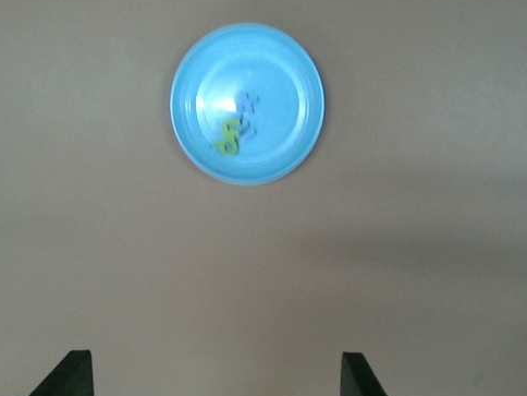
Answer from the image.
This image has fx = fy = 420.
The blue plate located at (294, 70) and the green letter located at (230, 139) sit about 4.8 inches from each other.
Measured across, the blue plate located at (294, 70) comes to 7.9 inches.
